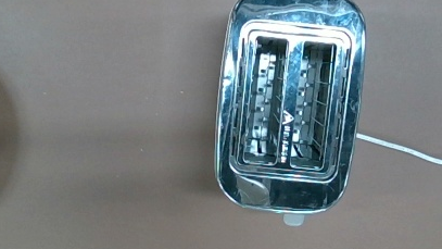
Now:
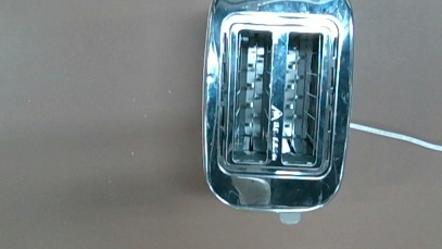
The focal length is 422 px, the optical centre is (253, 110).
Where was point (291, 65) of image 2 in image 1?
[302, 73]
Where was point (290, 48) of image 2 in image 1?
[303, 56]
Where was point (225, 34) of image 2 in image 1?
[243, 39]
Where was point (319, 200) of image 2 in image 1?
[324, 203]
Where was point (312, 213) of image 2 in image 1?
[315, 216]
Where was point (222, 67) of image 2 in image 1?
[238, 71]
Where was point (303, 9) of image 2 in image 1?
[319, 20]
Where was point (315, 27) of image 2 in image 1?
[329, 38]
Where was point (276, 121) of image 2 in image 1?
[287, 125]
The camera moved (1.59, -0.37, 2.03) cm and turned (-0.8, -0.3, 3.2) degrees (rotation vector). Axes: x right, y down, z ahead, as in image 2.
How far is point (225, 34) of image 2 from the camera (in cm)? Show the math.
Match in image 1: (243, 39)
Lens distortion: small
With the camera's turn undone = (243, 39) rotated by (0.8, 0.3, -3.2) degrees = (241, 34)
Parallax in x = 241 − 225 = 16 px
Pixels from centre = 241 − 253 = -12 px
Depth = (focal length × move right − pixels from centre × move ahead) / parallax = (422 × 1.59 − (-12) × 2.03) / 16 = (670.98 − (-24.36)) / 16 = 695.34 / 16 = 43.5 cm
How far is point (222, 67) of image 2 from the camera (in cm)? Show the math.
Match in image 1: (238, 71)
Lens distortion: small
With the camera's turn undone = (238, 71) rotated by (0.8, 0.3, -3.2) degrees = (238, 66)
Parallax in x = 238 − 222 = 16 px
Pixels from centre = 238 − 253 = -15 px
Depth = (focal length × move right − pixels from centre × move ahead) / parallax = (422 × 1.59 − (-15) × 2.03) / 16 = (670.98 − (-30.45)) / 16 = 701.43 / 16 = 43.8 cm
